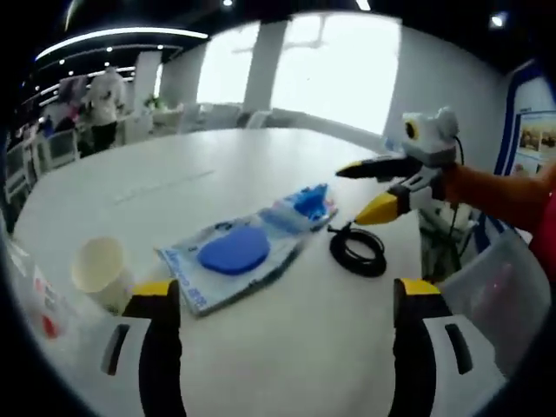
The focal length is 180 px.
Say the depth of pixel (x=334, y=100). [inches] 84.0 in
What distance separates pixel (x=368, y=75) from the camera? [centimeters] 173.3 cm
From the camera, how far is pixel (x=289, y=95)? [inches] 96.1 in
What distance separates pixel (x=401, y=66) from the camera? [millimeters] 1420 mm
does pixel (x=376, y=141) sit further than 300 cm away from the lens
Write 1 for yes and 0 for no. 0
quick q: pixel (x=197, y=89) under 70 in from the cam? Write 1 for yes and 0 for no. 0
